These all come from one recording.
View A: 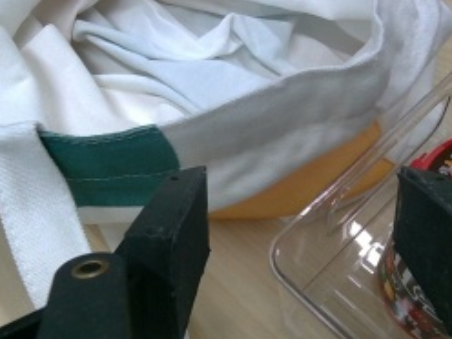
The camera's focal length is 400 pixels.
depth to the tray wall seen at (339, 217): 21.2 centimetres
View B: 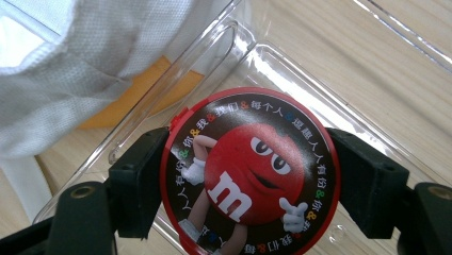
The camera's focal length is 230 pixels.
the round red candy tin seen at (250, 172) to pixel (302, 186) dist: 1.7 centimetres
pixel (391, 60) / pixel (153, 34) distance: 17.6 centimetres
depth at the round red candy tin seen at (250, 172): 6.9 centimetres
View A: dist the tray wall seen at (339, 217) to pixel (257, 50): 13.7 centimetres
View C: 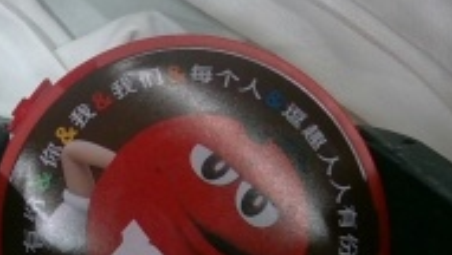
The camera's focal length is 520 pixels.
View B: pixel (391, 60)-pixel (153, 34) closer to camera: Pixel (153, 34)
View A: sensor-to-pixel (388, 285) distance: 15.9 centimetres
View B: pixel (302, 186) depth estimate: 7.1 centimetres
